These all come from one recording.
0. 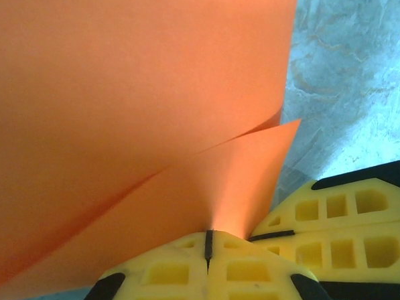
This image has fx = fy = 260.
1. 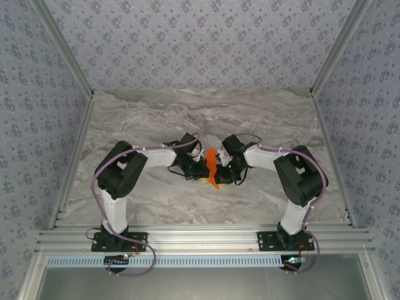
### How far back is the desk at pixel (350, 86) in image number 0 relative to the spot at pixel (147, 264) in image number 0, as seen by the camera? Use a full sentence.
The depth gap between the spot at pixel (147, 264) in image number 0 and the farther desk at pixel (350, 86) in image number 0 is 6.2 cm.

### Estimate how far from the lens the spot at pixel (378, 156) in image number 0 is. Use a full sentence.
The spot at pixel (378, 156) in image number 0 lies at roughly 23.8 cm from the camera.

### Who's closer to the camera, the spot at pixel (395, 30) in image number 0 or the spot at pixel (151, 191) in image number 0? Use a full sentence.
Between the spot at pixel (395, 30) in image number 0 and the spot at pixel (151, 191) in image number 0, the one that comes first in depth is the spot at pixel (151, 191) in image number 0.

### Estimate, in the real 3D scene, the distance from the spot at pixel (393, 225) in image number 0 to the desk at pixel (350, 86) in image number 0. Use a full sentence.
The distance separating the spot at pixel (393, 225) in image number 0 and the desk at pixel (350, 86) in image number 0 is roughly 7.2 cm.

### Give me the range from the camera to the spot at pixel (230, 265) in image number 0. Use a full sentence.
The distance between the lens and the spot at pixel (230, 265) in image number 0 is 6.9 cm.

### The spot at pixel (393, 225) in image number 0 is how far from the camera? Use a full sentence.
The camera's distance to the spot at pixel (393, 225) in image number 0 comes out to 8.5 cm.

